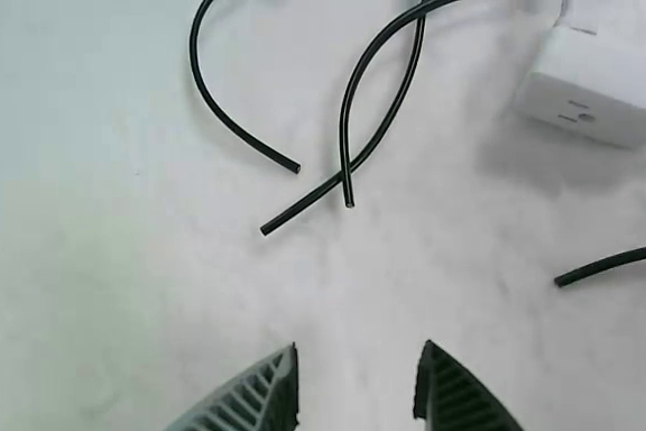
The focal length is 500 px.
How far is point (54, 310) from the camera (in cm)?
21.7
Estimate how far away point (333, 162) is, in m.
0.207
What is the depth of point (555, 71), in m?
0.164
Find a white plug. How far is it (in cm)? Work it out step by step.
Position in the image: (592, 86)
Opposite edges: (593, 138), (626, 45)
Size in pixels = √((626 - 593)² + (138 - 45)²) = 99 px
Actual size ≈ 3.2 cm
Depth = focal length · actual size / size in pixels = 500 · 3.2 / 99 = 16.2 cm
